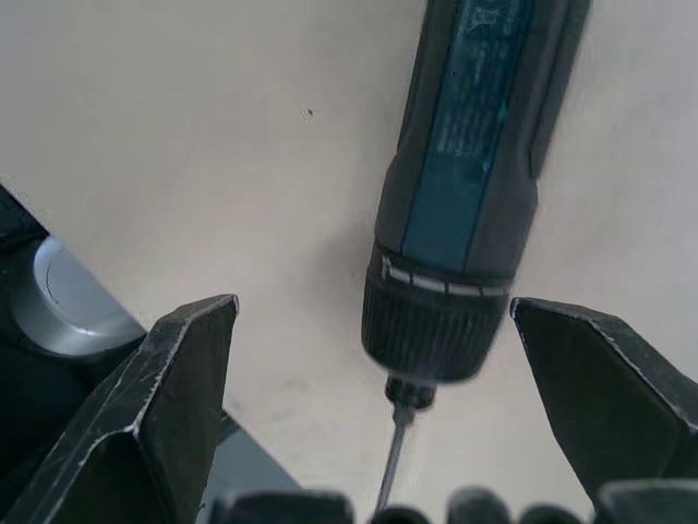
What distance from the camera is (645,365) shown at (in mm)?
66

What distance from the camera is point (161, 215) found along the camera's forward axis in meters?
0.14

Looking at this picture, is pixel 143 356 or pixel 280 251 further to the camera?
pixel 280 251

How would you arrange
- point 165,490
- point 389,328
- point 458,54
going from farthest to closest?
point 389,328
point 458,54
point 165,490

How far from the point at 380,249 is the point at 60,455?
3.12 inches

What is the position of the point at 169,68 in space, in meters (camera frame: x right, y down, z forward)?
(-0.054, -0.057, 0.127)

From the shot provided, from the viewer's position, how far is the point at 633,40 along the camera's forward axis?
0.360 feet

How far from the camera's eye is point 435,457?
0.493 ft

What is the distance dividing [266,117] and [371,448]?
4.75 inches

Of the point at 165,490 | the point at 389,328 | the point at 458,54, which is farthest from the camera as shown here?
the point at 389,328

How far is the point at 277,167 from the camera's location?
0.13 m

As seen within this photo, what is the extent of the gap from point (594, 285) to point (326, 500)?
4.42 inches

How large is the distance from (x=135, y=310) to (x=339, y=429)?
86 millimetres

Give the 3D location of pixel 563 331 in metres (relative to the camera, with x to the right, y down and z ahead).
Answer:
(0.043, 0.015, 0.087)

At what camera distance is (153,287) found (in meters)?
0.15

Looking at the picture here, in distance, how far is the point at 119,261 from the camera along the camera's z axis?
149 millimetres

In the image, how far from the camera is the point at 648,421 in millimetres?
62

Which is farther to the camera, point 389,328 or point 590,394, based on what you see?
point 389,328

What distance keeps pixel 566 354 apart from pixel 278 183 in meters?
0.09

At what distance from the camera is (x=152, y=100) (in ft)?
0.43

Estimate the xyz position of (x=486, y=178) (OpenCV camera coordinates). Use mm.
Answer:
(31, -18, 96)

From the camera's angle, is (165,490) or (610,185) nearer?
(165,490)

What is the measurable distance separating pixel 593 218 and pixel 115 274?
157 millimetres
